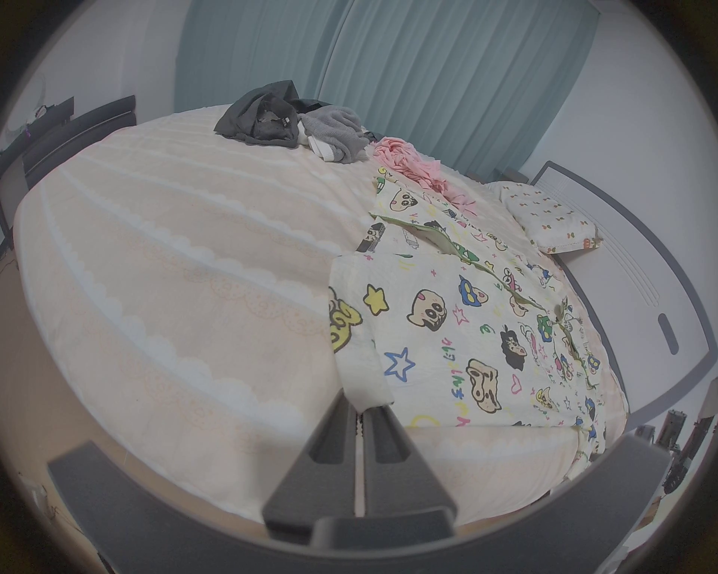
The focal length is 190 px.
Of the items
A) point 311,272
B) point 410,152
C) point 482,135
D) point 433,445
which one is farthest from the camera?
point 482,135

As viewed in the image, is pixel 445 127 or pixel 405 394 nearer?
pixel 405 394

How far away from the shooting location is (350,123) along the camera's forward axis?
15.51 inches

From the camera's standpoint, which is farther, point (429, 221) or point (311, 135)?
point (311, 135)

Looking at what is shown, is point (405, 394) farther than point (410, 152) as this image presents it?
No

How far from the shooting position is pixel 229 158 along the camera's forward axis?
25.5 centimetres

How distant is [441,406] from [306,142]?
50.8 centimetres

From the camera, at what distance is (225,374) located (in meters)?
0.092

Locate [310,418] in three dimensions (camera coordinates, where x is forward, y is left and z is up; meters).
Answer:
(0.093, 0.026, -0.074)

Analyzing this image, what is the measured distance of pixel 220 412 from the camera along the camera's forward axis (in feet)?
0.259

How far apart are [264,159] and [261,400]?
1.180 feet

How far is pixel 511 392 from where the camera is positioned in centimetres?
12.6

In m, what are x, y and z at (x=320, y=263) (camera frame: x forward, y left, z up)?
(0.171, 0.034, 0.021)

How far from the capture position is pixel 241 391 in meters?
0.090

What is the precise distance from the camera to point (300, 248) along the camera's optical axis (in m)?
0.176

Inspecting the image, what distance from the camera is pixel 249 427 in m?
0.080

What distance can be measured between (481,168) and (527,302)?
1625 millimetres

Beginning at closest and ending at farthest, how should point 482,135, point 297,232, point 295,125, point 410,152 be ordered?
point 297,232
point 295,125
point 410,152
point 482,135

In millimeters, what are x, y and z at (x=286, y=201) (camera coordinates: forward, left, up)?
(217, 87, 104)

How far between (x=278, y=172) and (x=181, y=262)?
211 mm

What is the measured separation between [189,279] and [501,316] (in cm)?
32.1

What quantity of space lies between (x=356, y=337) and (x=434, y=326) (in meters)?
0.069

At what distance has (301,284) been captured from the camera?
14.5cm
